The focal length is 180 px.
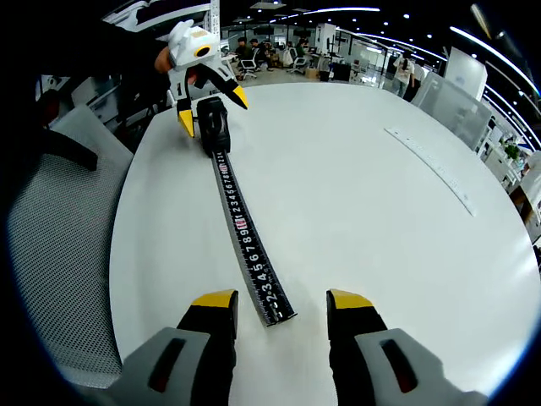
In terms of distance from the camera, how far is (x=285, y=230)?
0.623 ft

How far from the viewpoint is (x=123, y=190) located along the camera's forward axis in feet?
0.76

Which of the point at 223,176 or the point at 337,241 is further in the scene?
the point at 223,176

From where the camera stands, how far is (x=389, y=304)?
134 mm

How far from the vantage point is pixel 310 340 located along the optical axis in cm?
12.1

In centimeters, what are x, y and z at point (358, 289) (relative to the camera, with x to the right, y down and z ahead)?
(7.9, 7.9, 14.8)

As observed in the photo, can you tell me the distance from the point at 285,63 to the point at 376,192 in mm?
5234

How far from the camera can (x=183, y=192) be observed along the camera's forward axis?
0.22 metres

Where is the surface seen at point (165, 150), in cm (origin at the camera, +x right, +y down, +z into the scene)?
(-22.5, -11.5, 29.7)

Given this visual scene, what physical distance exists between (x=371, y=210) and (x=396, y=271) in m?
0.09

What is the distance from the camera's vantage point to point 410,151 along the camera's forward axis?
1.013ft

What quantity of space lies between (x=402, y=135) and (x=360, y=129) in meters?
0.14

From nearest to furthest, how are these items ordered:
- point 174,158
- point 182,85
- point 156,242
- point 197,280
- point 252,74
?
point 197,280 → point 156,242 → point 182,85 → point 174,158 → point 252,74

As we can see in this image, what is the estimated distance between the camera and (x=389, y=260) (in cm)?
16.5

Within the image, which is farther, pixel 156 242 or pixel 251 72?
pixel 251 72

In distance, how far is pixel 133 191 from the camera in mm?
229

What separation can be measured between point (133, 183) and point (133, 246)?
0.448 ft
